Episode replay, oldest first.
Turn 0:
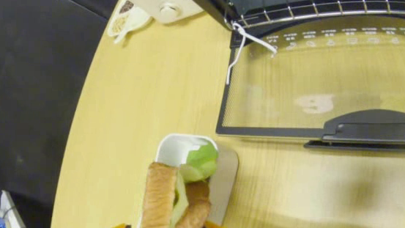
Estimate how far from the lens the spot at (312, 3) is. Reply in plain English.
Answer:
That's 8.6 inches.
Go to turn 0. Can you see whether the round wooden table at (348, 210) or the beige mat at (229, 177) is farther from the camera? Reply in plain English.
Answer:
Farther: the beige mat
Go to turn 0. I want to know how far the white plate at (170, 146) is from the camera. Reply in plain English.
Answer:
9.7 inches, roughly.
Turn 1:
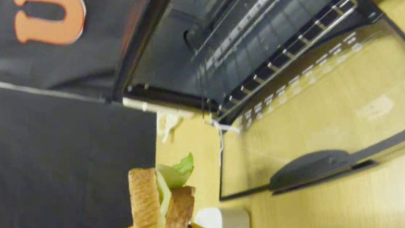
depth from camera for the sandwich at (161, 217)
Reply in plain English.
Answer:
4.4 inches.
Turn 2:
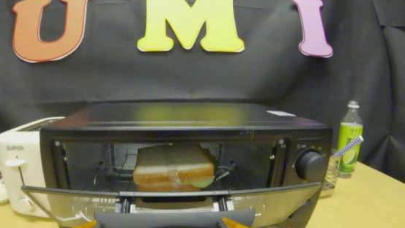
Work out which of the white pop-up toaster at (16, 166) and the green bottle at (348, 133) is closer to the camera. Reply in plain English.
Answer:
The white pop-up toaster sits closer.
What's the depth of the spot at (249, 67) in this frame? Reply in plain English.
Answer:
Depth: 32.0 inches.
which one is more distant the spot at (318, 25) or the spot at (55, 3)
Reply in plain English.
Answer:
It's the spot at (318, 25).
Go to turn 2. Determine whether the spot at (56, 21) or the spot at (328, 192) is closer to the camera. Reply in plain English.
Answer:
Looks like the spot at (328, 192).
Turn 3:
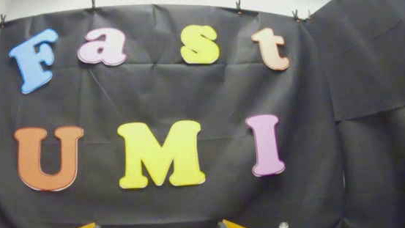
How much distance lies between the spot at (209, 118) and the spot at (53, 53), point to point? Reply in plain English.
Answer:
Around 36.7 inches.
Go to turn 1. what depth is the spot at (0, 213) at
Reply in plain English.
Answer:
About 24.6 inches from the camera.
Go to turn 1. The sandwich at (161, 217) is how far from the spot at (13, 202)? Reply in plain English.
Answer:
Estimated: 38.7 inches.
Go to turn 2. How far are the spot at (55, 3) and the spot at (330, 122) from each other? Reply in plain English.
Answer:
46.8 inches
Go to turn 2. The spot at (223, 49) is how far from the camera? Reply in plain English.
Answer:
Looks like 31.7 inches.
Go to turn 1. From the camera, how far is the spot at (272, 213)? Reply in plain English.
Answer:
The camera is 10.9 inches from the spot at (272, 213).
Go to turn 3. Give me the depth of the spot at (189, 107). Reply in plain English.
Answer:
Its depth is about 45.5 inches.
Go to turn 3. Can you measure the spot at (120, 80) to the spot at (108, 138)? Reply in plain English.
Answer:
Approximately 13.3 inches.
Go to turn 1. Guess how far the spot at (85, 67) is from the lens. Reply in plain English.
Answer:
The spot at (85, 67) sits about 35.2 inches away.
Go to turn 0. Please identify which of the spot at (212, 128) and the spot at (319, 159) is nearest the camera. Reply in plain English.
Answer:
The spot at (319, 159), by the look of it.
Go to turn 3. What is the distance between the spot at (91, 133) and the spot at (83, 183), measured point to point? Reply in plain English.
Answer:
Roughly 10.3 inches.
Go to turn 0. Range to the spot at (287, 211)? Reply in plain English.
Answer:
The depth is 7.5 inches.
